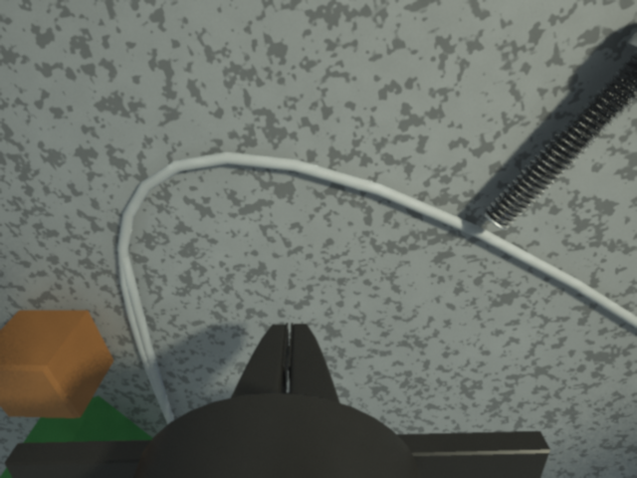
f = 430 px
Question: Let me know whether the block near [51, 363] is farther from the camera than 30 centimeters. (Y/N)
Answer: N

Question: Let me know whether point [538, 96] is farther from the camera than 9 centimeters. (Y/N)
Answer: Y

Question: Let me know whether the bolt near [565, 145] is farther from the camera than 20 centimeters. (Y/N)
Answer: N

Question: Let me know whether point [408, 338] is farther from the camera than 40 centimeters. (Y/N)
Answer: N

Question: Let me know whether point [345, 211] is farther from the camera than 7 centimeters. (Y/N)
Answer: Y

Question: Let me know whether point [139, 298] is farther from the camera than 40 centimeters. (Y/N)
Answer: N

